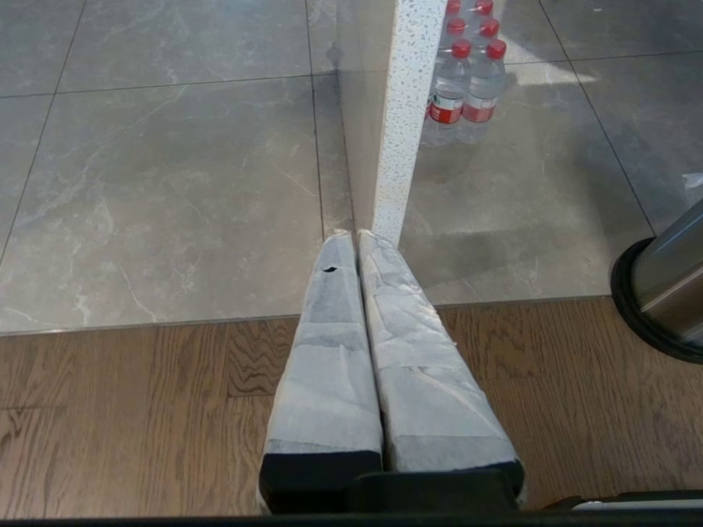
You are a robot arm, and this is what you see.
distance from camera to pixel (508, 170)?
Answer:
roughly 98.8 centimeters
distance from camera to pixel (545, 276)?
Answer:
roughly 86.6 centimeters
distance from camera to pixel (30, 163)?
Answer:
roughly 95.7 centimeters
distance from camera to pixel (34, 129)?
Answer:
roughly 100.8 centimeters
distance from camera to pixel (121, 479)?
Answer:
roughly 65.8 centimeters
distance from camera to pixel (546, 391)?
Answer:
roughly 76.3 centimeters
